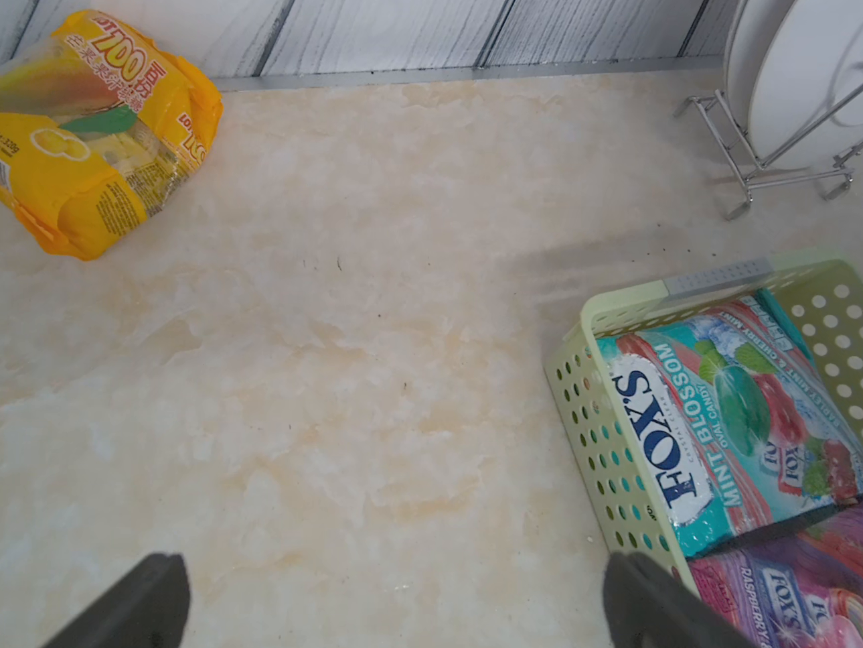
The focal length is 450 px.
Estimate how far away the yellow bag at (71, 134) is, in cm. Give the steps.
True span ≈ 15.3 cm
Edges: (6, 204), (155, 46)
Apparent span = √((155 − 6)² + (204 − 46)²) = 217 px
Depth = focal length × true span ÷ apparent span = 450 × 15.3 ÷ 217 = 31.7 cm
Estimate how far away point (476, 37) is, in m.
0.448
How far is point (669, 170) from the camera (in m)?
0.431
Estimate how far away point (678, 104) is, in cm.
46.5
